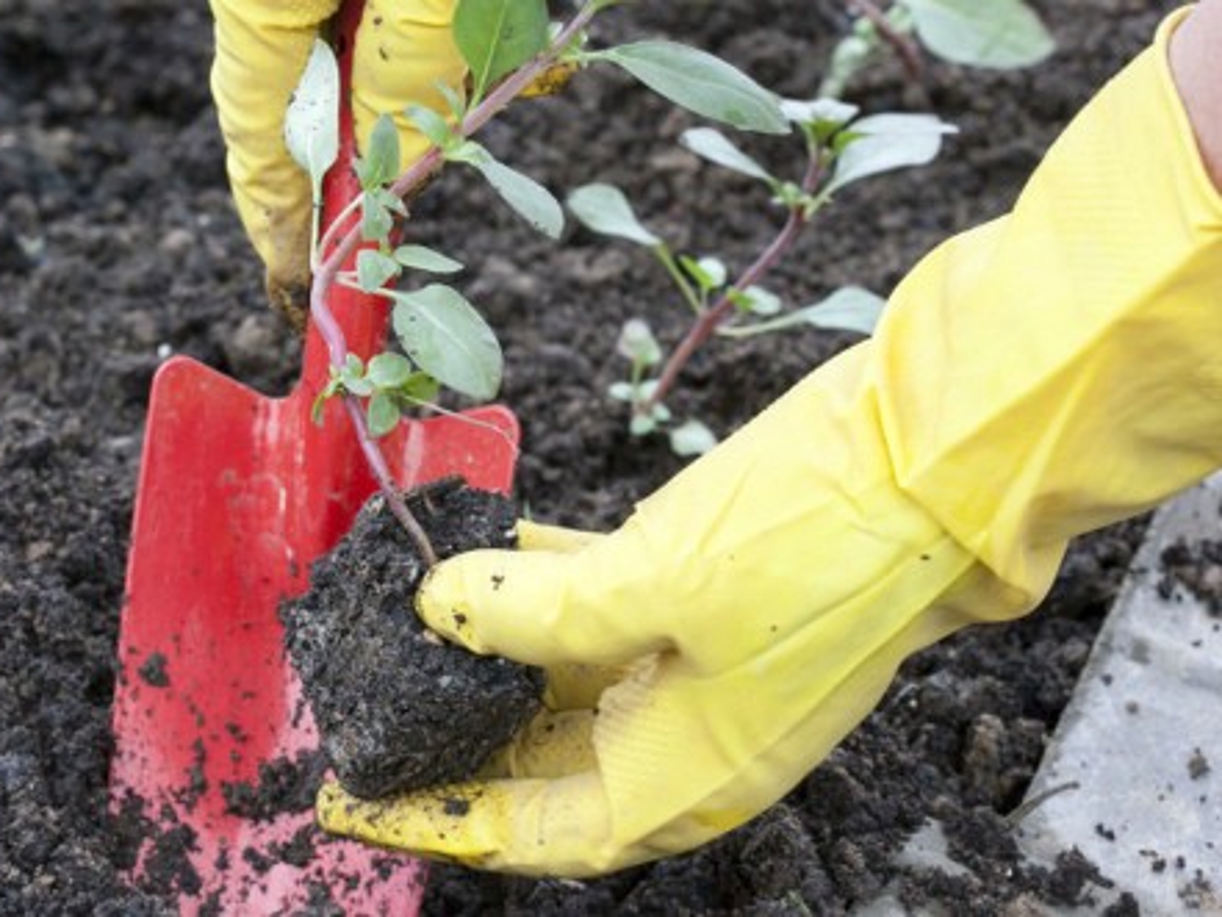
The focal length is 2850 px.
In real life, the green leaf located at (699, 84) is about 4.6cm long.
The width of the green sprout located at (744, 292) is 7.7cm.
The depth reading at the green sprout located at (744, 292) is 82.5cm.
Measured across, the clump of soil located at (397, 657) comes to 6.9cm.
